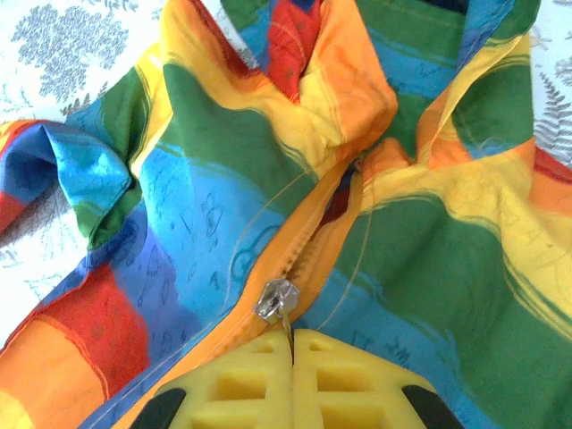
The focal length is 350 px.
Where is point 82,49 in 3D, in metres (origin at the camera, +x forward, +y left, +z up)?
(0.342, 0.204, 0.163)

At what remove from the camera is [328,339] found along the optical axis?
8.2cm

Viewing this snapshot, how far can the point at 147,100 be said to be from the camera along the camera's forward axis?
28.3 centimetres

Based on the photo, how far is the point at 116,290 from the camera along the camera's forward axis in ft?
0.80

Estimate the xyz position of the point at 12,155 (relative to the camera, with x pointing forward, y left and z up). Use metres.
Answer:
(0.253, 0.203, 0.043)

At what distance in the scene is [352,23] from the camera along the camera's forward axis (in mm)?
223

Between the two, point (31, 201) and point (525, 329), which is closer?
point (525, 329)

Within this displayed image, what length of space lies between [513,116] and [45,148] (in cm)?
33.1

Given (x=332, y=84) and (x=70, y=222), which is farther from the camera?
(x=70, y=222)

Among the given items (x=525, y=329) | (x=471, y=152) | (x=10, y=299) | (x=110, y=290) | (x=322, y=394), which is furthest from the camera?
(x=10, y=299)

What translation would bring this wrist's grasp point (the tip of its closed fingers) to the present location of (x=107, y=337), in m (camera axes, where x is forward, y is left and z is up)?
(0.138, 0.122, -0.047)

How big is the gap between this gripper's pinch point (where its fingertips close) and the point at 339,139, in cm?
13.5

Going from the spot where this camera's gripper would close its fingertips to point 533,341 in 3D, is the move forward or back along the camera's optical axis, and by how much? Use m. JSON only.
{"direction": "forward", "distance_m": 0.082}

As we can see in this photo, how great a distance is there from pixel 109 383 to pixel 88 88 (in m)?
0.26

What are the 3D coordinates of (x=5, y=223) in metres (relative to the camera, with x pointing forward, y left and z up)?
(0.287, 0.235, -0.008)

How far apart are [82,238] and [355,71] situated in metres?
0.24

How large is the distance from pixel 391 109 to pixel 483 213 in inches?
3.12

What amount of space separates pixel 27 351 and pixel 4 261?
9.8 cm

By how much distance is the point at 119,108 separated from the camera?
0.938ft

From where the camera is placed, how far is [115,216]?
26.3cm

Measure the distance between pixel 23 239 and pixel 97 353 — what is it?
13.9 cm

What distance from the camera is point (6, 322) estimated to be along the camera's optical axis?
0.28m

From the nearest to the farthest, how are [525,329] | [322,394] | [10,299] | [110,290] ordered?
[322,394] < [525,329] < [110,290] < [10,299]

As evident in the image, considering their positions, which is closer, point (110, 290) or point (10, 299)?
point (110, 290)

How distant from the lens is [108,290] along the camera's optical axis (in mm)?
245

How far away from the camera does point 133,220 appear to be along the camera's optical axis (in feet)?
0.85

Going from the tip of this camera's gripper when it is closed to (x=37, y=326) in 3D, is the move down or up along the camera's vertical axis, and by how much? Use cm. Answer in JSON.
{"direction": "down", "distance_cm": 4.4}
